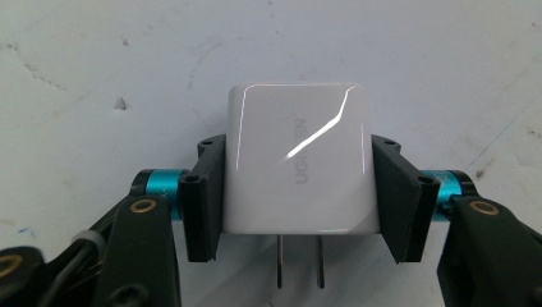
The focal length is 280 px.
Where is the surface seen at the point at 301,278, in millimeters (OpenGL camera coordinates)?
(11, -45, -100)

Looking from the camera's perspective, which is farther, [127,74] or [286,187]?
[127,74]

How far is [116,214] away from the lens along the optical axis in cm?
6.2

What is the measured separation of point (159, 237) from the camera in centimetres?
5.6

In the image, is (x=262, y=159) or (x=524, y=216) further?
(x=524, y=216)

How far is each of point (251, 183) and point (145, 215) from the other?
0.027 m

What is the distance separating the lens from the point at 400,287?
9.9cm

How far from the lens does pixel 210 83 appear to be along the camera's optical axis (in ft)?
0.403

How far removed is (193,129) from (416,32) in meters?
0.113

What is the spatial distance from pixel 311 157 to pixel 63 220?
0.323ft

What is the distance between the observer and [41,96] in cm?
12.1

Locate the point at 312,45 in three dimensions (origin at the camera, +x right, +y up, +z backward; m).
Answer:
(0.019, 0.050, -0.129)

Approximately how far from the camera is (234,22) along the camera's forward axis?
0.133 metres

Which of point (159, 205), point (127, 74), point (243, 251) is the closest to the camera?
point (159, 205)

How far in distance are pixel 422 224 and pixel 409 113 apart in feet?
0.222

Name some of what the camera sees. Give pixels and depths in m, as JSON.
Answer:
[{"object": "charger", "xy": [298, 166], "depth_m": 0.075}]

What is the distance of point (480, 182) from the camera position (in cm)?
11.0

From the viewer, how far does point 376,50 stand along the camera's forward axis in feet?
0.421
